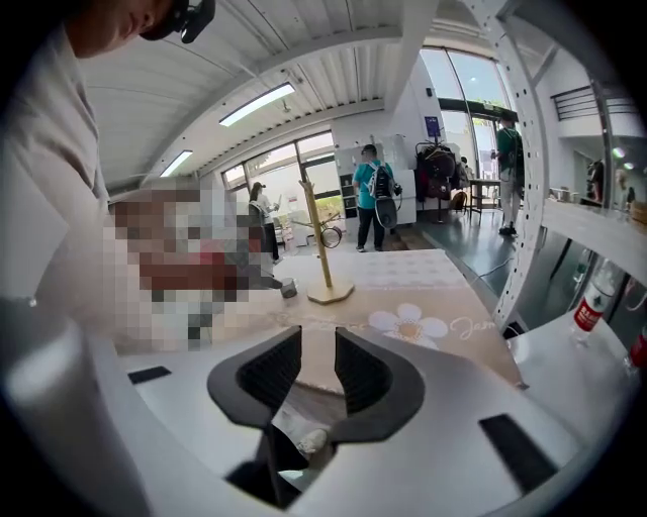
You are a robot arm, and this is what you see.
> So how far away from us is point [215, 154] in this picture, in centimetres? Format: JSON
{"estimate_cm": 327.6}
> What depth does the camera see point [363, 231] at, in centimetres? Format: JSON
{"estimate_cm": 233.3}
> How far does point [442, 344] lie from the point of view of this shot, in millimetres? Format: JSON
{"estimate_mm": 234}
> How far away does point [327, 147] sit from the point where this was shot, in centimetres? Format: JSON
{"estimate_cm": 318.4}
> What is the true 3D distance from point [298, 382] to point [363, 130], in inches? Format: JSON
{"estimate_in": 145.1}
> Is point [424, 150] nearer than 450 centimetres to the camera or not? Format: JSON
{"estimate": true}
